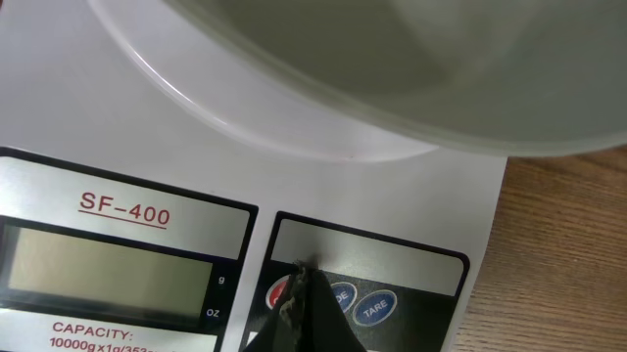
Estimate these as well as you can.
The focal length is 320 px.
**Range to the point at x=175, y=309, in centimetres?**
9.2 centimeters

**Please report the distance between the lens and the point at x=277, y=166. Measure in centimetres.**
9.2 centimeters

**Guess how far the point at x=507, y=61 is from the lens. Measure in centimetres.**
9.2 centimeters

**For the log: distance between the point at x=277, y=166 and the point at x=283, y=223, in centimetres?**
1.7 centimeters

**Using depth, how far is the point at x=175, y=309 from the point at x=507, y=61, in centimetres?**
12.2 centimeters

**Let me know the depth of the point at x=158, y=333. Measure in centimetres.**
9.2 centimeters

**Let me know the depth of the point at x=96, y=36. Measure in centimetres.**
8.0 centimeters

